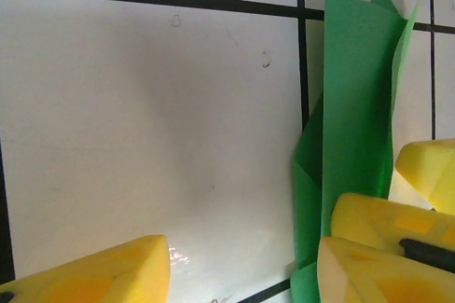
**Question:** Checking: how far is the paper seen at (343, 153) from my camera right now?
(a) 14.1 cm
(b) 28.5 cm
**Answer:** a

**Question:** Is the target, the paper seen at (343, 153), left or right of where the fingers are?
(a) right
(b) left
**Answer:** a

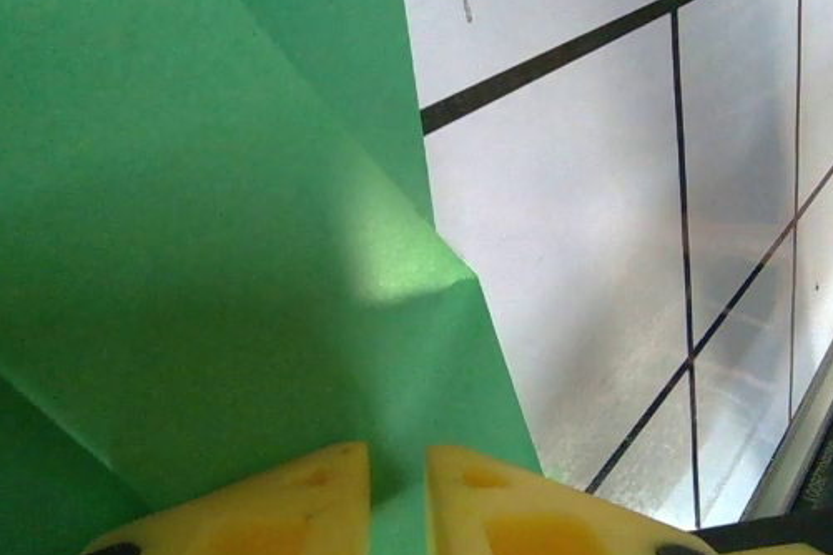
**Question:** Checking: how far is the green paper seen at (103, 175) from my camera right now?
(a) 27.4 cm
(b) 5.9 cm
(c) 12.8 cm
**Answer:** b

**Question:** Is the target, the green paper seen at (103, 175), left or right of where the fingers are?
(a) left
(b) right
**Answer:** a

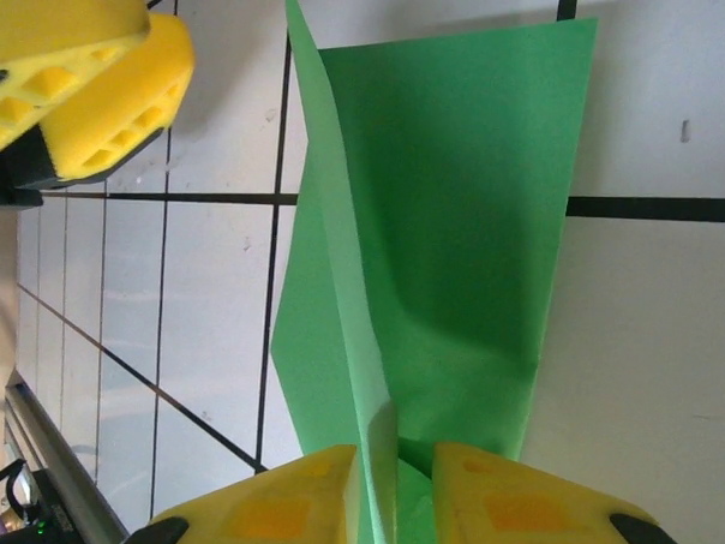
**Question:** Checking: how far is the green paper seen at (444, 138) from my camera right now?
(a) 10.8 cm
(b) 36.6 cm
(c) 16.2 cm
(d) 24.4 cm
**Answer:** a

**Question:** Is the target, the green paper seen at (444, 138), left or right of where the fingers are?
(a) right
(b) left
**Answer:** a

